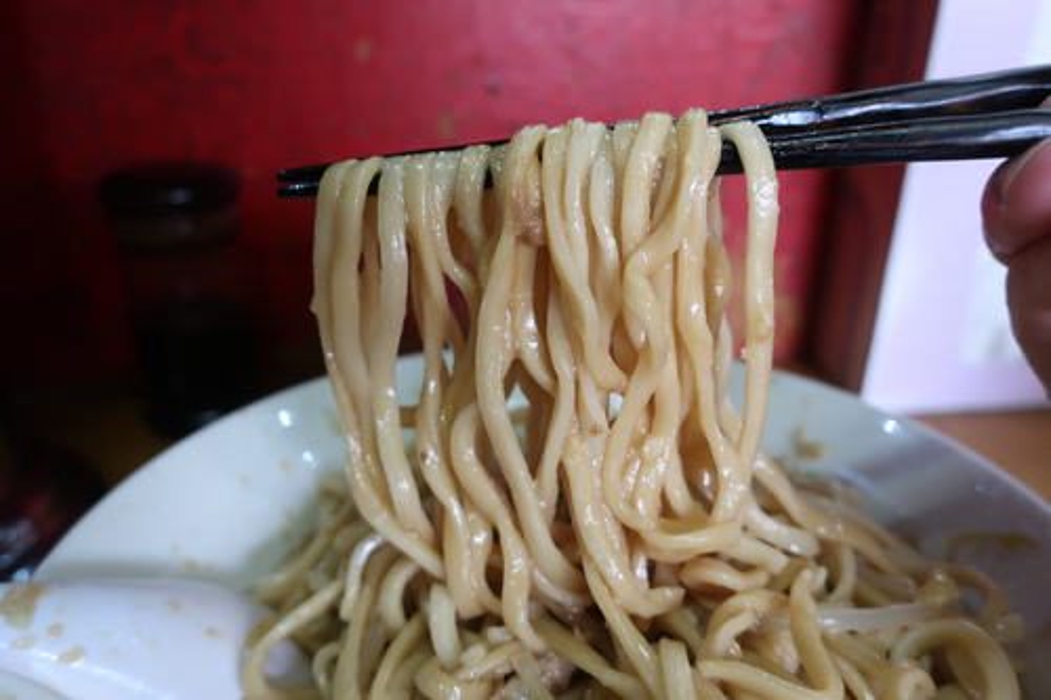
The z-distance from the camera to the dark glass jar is 46 cm.
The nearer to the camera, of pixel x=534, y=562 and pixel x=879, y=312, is pixel x=534, y=562.
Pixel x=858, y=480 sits 38 cm from the camera.
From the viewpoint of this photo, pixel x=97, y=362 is 51 cm away.
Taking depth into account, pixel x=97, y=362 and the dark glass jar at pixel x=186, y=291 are 8 cm apart.
